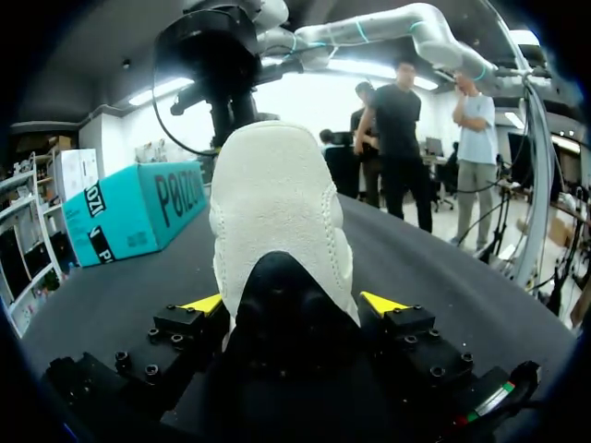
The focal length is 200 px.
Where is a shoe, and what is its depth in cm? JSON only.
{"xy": [273, 191], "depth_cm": 8.4}
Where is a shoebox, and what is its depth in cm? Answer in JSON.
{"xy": [132, 212], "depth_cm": 24.6}
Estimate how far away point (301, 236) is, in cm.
8.3
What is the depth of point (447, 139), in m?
3.259
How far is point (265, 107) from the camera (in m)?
2.719
